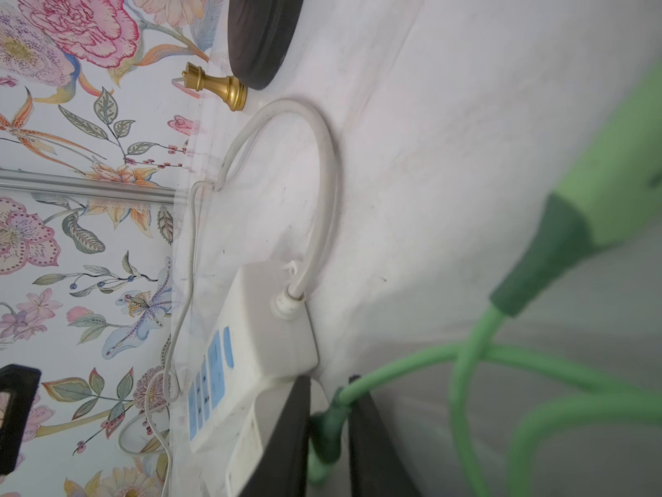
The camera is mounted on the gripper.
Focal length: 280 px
How far is the point at (x=620, y=75) from the point at (x=272, y=144)?
A) 156 mm
B) 812 mm
C) 270 mm
D) 468 mm
-> A) 156 mm
Q: distance between the point at (x=508, y=191) and the point at (x=363, y=389)?
A) 34 mm
B) 63 mm
-> B) 63 mm
What is the direct line distance between the point at (x=493, y=139) and the point at (x=341, y=193)?
A) 105 mm
B) 60 mm
C) 34 mm
-> B) 60 mm
The point at (x=272, y=144) is less than 300 mm from camera, true?
A) Yes
B) No
-> A) Yes
how far away is the point at (x=620, y=75) from the camera in this shot
A) 47 mm
B) 78 mm
-> A) 47 mm
At what distance from the camera does the point at (x=228, y=365) appear?
A) 241 mm
B) 141 mm
-> B) 141 mm
